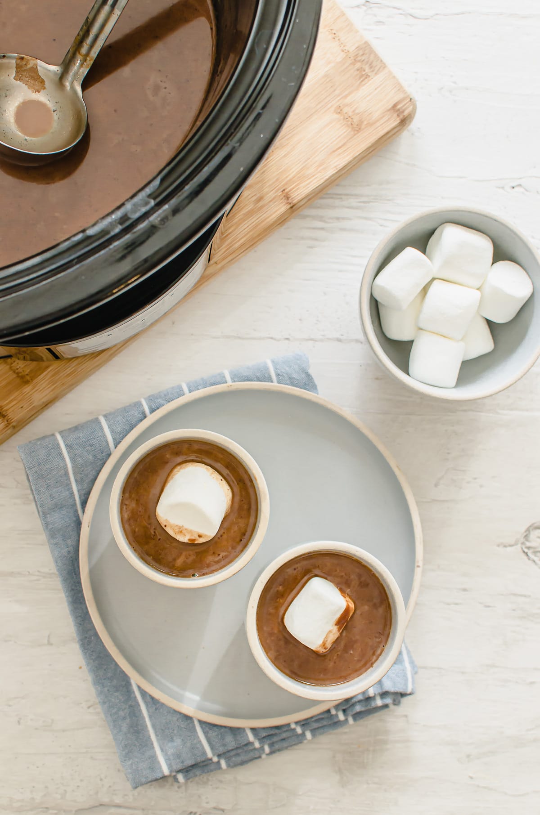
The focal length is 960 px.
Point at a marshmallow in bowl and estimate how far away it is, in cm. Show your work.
Location: (193, 503)
Opposite edges: (182, 542), (204, 464)
Apparent span = sqrt((204 - 182)^2 + (542 - 464)^2) = 81 px
True span ≈ 4.5 cm
Distance = focal length * true span / apparent span = 960 * 4.5 / 81 = 53.3 cm
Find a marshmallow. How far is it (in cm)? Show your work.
Location: (318, 615)
Opposite edges: (305, 645), (332, 583)
Apparent span = sqrt((332 - 305)^2 + (645 - 583)^2) = 68 px
True span ≈ 3.9 cm
Distance = focal length * true span / apparent span = 960 * 3.9 / 68 = 55.1 cm
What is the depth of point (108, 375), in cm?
62.2
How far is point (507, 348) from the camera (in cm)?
59.7
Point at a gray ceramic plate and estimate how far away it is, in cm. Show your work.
Location: (300, 512)
Opposite edges: (136, 680), (354, 419)
Apparent span = sqrt((354 - 136)^2 + (680 - 419)^2) = 340 px
True span ≈ 20.9 cm
Distance = focal length * true span / apparent span = 960 * 20.9 / 340 = 59.0 cm
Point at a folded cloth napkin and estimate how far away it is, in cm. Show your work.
Location: (117, 693)
Opposite edges: (91, 422), (231, 764)
Apparent span = sqrt((231 - 91)^2 + (764 - 422)^2) = 370 px
True span ≈ 22.7 cm
Distance = focal length * true span / apparent span = 960 * 22.7 / 370 = 58.9 cm
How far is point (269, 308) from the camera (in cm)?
63.3
